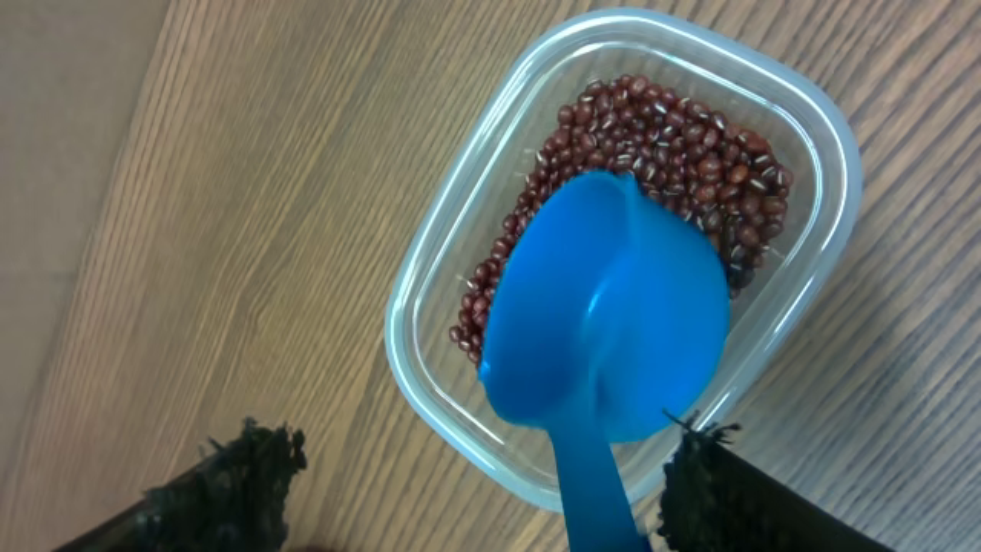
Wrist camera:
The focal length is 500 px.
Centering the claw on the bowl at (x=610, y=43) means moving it 1.6 inches right and 2.8 inches up.
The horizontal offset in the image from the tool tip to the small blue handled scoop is 1.2 inches right.
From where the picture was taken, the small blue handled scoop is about 5.0 inches away.
